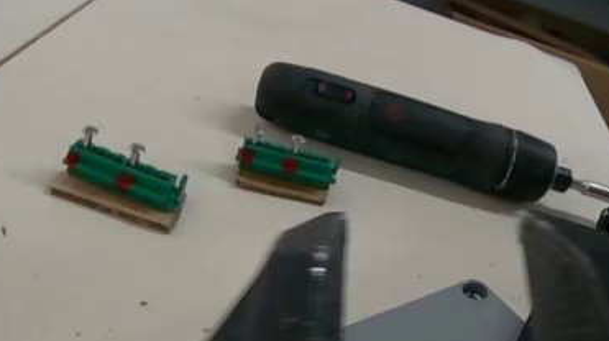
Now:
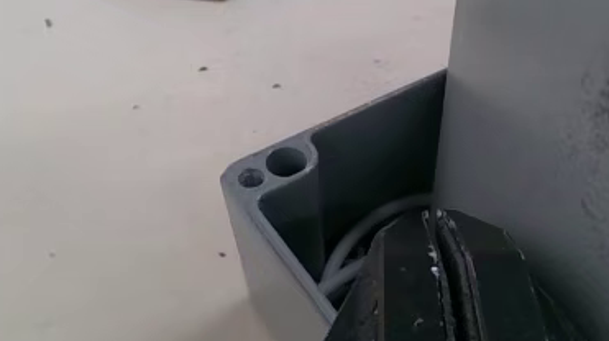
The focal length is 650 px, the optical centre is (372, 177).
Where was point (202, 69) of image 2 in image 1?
[142, 304]
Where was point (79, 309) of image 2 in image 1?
out of view
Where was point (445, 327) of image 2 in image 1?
on the gripper
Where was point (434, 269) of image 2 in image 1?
on the gripper
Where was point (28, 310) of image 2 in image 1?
out of view
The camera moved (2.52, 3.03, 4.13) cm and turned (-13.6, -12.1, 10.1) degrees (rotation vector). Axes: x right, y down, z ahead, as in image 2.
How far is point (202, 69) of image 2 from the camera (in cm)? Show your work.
Same point in image 1: (142, 304)
Lens distortion: small
Without the rotation = (142, 304) rotated by (13.6, 12.1, -10.1) degrees = (302, 170)
Disparity in y = 170 - 69 = 101 px
Pixels from centre = 170 - 177 = -7 px
Depth = (focal length × move down - pixels from centre × move ahead) / disparity = (650 × 3.03 - (-7) × 4.13) / 101 = (1969.5 - (-28.91)) / 101 = 1998.41 / 101 = 19.8 cm
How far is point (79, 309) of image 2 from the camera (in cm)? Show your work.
Same point in image 1: out of view, so can't triangulate
Estimated depth ≈ 13.8 cm
